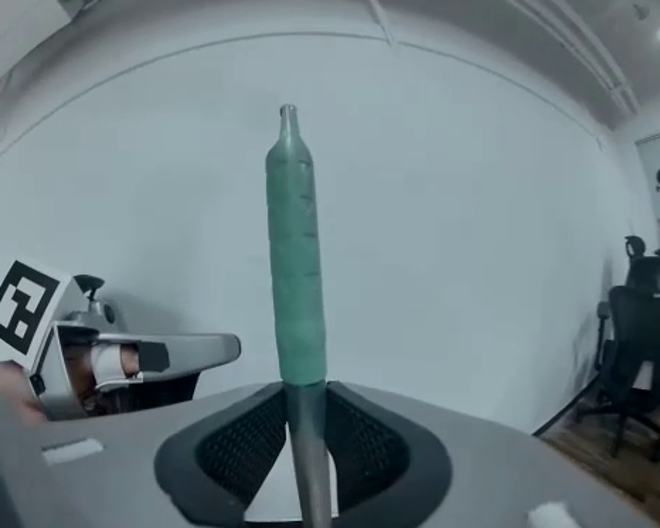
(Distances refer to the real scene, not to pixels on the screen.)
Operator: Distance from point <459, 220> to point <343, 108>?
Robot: About 584 millimetres.
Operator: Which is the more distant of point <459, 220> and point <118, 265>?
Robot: Point <459, 220>.
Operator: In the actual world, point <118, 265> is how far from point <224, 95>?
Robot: About 690 millimetres.
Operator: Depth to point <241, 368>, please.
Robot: About 578 millimetres.
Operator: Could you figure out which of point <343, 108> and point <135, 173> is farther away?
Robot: Point <343, 108>.
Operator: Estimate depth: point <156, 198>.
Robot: About 553 millimetres.
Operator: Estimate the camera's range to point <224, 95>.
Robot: About 603 millimetres.
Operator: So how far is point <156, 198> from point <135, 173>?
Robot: About 144 millimetres.
